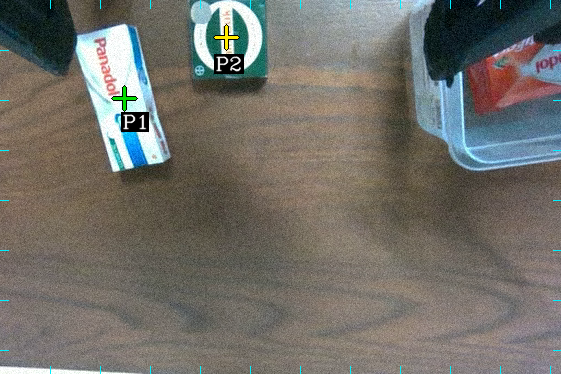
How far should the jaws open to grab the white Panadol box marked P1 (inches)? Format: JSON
{"estimate_in": 2.0}
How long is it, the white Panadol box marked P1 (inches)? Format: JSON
{"estimate_in": 4.6}
